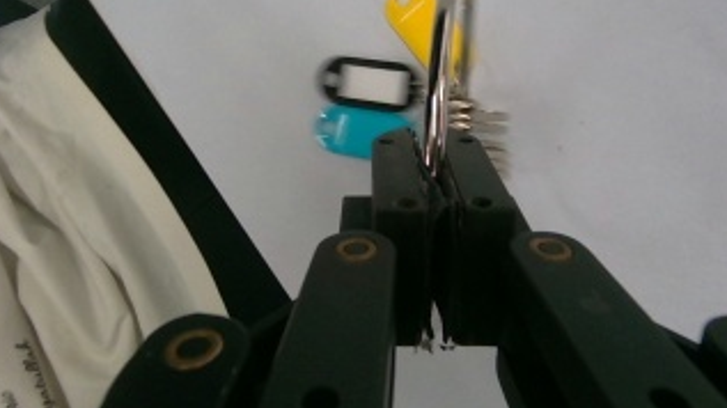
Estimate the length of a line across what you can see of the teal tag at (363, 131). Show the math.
Real span ≈ 2.2 cm
Endpoints: (360, 156), (366, 108)
Apparent span = sqrt((366 - 360)^2 + (156 - 108)^2) = 48 px
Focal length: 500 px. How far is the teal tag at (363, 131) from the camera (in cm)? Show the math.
Distance = focal length * real span / apparent span = 500 * 2.2 / 48 = 22.9 cm
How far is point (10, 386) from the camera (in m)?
0.30
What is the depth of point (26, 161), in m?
0.34
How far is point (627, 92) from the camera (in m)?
0.20
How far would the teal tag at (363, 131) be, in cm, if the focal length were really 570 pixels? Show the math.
Distance = focal length * real span / apparent span = 570 * 2.2 / 48 = 26.1 cm
